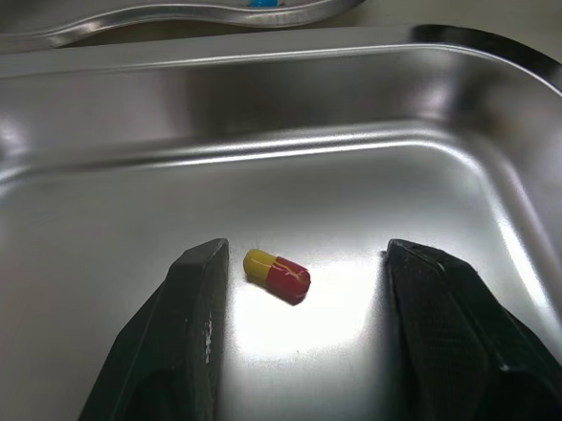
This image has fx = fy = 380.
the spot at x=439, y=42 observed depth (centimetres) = 11.3
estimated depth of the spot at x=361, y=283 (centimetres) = 10.2
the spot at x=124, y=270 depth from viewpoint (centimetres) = 10.5
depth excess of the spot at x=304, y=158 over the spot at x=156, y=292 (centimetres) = 5.0
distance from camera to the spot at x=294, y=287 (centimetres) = 9.4
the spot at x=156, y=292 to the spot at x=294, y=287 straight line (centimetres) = 3.5
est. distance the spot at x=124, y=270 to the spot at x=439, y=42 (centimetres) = 11.4
